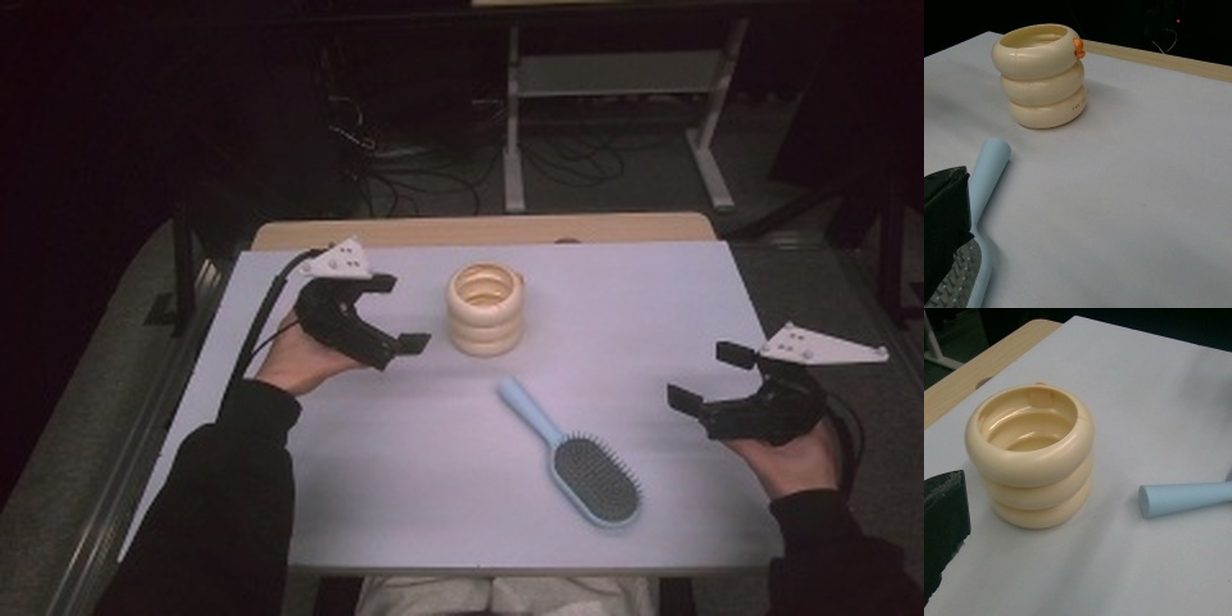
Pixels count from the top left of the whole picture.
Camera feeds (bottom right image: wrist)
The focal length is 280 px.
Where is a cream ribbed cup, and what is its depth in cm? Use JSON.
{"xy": [1028, 454], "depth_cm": 19.3}
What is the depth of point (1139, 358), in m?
0.457
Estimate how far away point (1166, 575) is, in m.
0.237
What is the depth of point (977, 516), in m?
0.272
